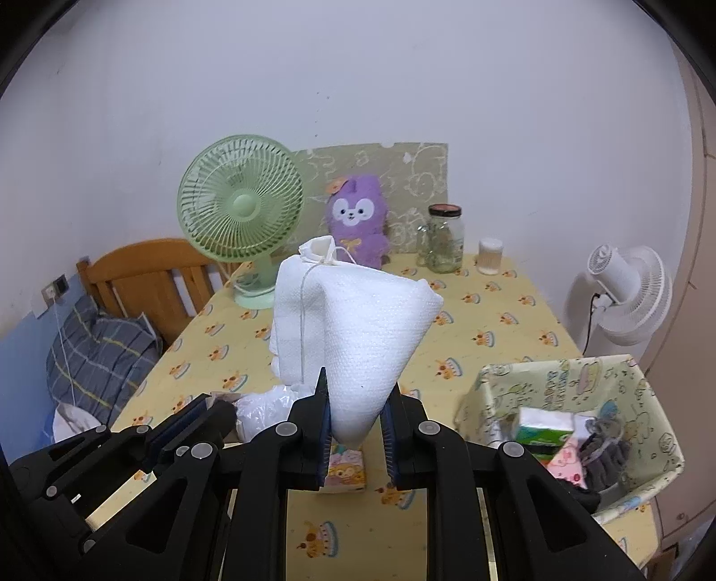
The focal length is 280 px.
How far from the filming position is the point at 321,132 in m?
0.54

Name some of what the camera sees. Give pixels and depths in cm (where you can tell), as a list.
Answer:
- patterned fabric bin (636, 393)
- yellow-clothed table (492, 326): 40.2 cm
- white textured drawstring pouch (358, 331): 9.4 cm
- tissue box (347, 469): 21.6 cm
- glass jar (444, 239)
- small cup (490, 256): 53.4 cm

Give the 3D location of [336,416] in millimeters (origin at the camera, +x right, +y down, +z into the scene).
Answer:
(-7, 39, 92)

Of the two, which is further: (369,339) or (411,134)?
(411,134)

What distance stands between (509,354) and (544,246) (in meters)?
0.46

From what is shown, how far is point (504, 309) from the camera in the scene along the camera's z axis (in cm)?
44.0

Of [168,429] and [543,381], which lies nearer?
[168,429]

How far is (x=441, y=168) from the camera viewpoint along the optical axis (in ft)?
1.83

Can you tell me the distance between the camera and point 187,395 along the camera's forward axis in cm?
32.9

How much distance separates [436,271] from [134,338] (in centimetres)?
98.6

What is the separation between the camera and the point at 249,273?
1.857 ft

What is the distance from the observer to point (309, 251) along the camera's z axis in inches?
5.07

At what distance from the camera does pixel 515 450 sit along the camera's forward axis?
0.06 m

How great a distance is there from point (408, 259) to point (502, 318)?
288mm

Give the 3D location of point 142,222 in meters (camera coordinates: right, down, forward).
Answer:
(-0.705, -0.278, 0.681)

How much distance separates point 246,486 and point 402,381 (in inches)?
11.78

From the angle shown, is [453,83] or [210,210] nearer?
[210,210]

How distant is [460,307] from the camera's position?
456mm
